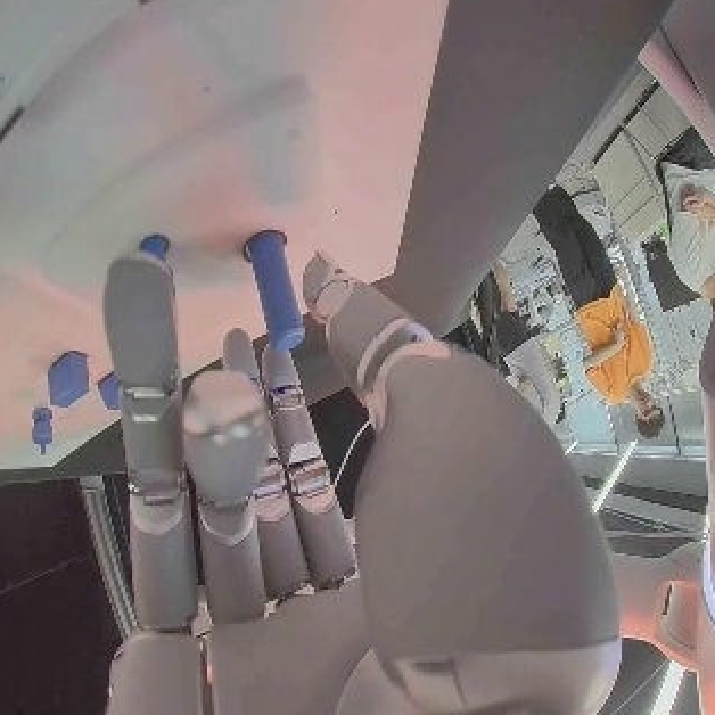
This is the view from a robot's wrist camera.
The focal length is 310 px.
Which has the larger distance to the camera, the blue peg at (278, 285) or the surface at (322, 94)? Answer: blue peg at (278, 285)
Between the blue peg at (278, 285) and the surface at (472, 174), how far is it? Answer in centimetres. Digits only. Answer: 13.0
Hey, which is nearer the camera, the surface at (365, 181) or the surface at (472, 174)? Answer: surface at (365, 181)
What's the camera depth reading for the surface at (324, 87)? Answer in centimetres. Digits only. Answer: 9.0
Estimate the camera's range to the surface at (447, 80). Answer in centimetres. Digits only. Answer: 10.5
For this image, determine the depth of the surface at (253, 149). Answer in centimetres. Digits only. Answer: 9.7
